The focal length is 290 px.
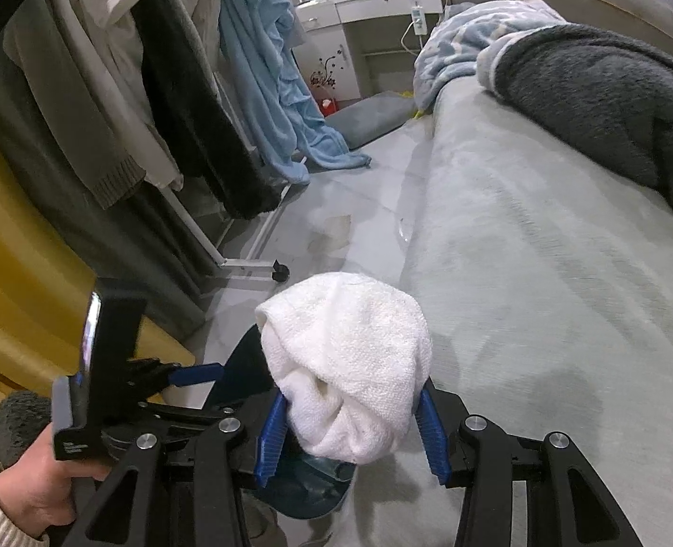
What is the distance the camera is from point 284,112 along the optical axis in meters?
0.86

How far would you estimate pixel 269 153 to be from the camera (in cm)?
93.4

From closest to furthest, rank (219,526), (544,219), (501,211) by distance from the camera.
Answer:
(219,526)
(544,219)
(501,211)

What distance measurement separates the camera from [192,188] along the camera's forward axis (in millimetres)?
695

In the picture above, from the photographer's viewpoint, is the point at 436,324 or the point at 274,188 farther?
the point at 274,188

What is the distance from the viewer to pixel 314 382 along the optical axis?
0.295 feet

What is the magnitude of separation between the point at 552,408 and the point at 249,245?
3.098ft

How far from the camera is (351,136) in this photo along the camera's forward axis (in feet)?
3.73

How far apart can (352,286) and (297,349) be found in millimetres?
30

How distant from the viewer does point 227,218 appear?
3.150 ft

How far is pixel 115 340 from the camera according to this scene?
4.70 inches

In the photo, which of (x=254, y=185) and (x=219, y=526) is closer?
(x=219, y=526)

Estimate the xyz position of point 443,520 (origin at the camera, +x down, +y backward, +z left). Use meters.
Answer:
(0.116, -0.093, -0.049)

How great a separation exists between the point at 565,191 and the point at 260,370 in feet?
1.44

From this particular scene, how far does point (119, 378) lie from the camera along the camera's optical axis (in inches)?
4.73

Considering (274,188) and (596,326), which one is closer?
(596,326)

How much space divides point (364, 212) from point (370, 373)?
846 mm

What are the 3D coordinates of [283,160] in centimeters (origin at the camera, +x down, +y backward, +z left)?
(-40.7, -98.4, 19.2)

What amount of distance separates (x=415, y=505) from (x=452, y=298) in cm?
12.8

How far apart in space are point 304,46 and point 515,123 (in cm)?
135.2

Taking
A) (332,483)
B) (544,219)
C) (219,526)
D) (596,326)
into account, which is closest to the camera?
(219,526)

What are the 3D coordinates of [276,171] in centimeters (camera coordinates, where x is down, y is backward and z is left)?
(-36.5, -98.5, 21.6)

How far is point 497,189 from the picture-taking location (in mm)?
214
